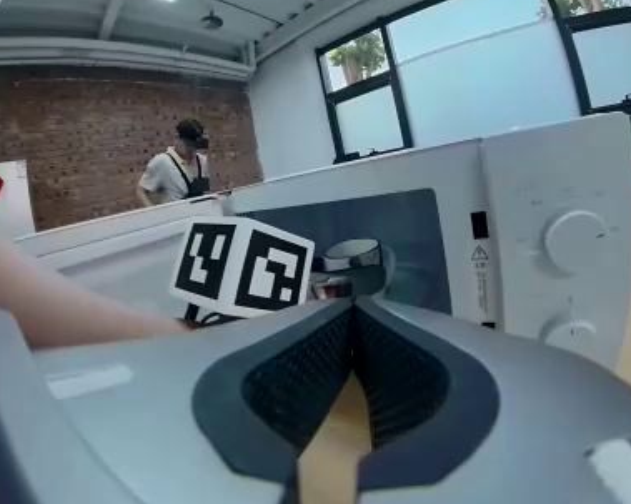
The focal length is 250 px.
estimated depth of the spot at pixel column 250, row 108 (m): 3.14
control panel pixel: column 563, row 243
